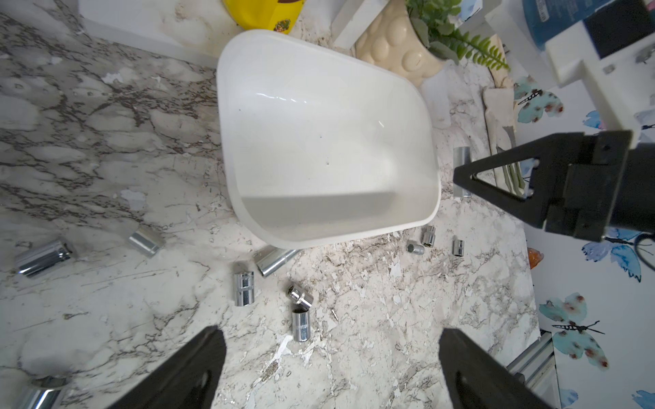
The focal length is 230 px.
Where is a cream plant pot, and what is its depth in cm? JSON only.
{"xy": [390, 46], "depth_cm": 25.8}
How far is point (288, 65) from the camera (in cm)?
21.1
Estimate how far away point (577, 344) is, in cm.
55.2
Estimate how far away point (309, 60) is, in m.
0.21
